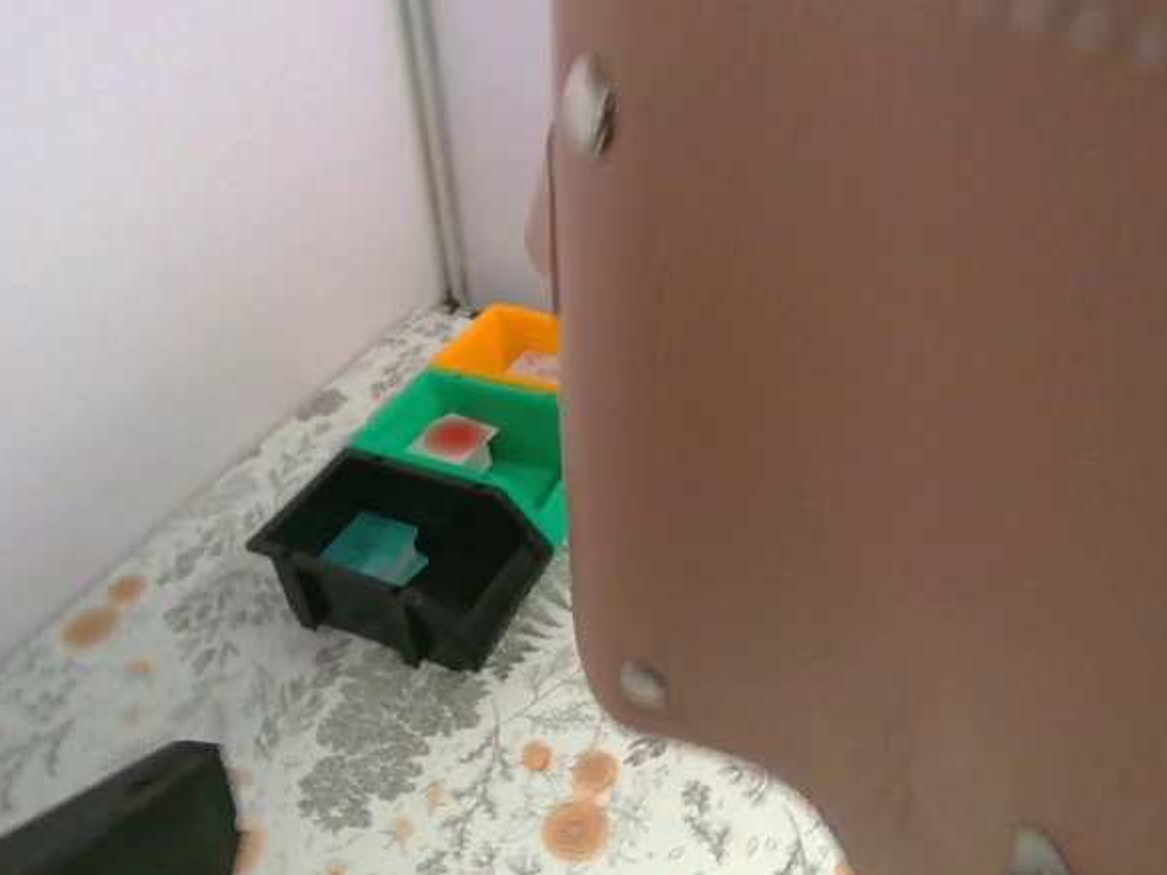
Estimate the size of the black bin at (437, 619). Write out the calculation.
True span ~ 18.6 cm
Edge pixels: (278, 512), (520, 601)
Apparent span = sqrt((520 - 278)**2 + (601 - 512)**2) = 258 px
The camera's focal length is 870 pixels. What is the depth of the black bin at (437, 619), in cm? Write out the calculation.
Depth = focal length * true span / apparent span = 870 * 18.6 / 258 = 62.7 cm
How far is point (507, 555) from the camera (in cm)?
66.4
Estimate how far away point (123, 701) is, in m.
0.60
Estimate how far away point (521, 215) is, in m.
0.96
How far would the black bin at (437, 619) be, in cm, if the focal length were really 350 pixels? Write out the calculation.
Depth = focal length * true span / apparent span = 350 * 18.6 / 258 = 25.2 cm
